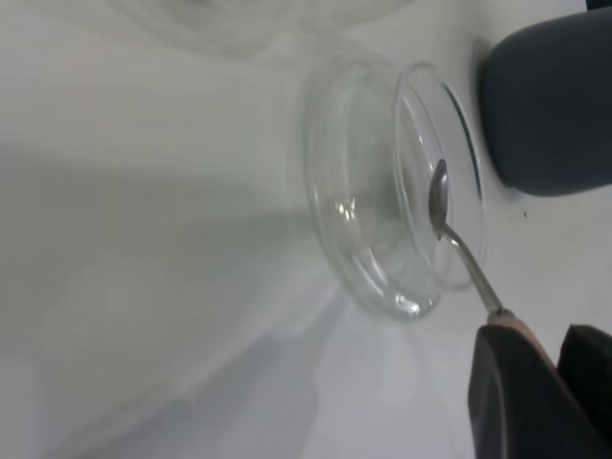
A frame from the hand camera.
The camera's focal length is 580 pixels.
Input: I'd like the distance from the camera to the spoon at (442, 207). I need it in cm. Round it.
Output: Approx. 25 cm.
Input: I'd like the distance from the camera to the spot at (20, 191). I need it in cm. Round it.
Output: Approx. 10 cm.
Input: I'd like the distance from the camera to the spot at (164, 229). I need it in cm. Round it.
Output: Approx. 13 cm.
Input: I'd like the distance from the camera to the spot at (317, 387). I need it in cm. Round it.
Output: Approx. 16 cm.
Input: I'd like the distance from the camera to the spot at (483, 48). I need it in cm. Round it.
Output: Approx. 33 cm.
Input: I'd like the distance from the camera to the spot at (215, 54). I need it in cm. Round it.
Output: Approx. 15 cm.
